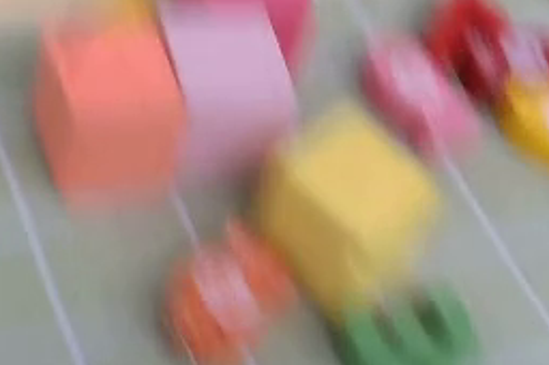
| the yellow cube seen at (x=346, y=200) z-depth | 14 inches |
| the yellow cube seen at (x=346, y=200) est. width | 2 inches |
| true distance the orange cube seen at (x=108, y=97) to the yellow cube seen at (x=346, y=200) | 3 inches |
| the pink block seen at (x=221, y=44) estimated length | 2 inches |
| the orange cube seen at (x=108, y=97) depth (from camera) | 14 inches |
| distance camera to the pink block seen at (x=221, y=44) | 15 inches |
